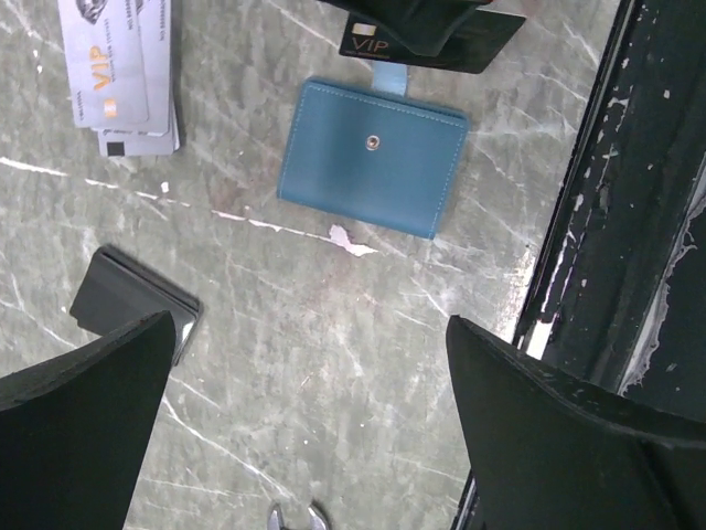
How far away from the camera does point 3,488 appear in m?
0.068

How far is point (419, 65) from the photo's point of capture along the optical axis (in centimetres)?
29.6

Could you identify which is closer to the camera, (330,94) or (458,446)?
(330,94)

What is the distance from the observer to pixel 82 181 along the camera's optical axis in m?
0.333

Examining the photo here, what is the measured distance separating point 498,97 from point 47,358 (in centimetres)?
37.8

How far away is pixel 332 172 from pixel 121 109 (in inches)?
5.78

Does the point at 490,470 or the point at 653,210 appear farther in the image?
the point at 653,210

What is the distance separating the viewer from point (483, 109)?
298 millimetres

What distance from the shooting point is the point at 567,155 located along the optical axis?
29.7cm

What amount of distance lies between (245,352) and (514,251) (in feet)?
0.648

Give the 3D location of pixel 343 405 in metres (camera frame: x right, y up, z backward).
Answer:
(-0.007, -0.101, -0.341)

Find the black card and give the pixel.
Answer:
(382, 46)

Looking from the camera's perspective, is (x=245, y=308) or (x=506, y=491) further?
(x=245, y=308)

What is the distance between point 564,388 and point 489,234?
8.96 inches

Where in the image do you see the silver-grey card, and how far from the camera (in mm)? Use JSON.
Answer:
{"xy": [107, 66], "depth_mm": 302}

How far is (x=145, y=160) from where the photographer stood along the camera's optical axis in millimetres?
325

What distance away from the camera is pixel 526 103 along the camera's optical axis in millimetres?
295

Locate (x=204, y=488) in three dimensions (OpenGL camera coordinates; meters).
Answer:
(-0.116, -0.175, -0.364)

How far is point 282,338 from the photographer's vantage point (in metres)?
0.337
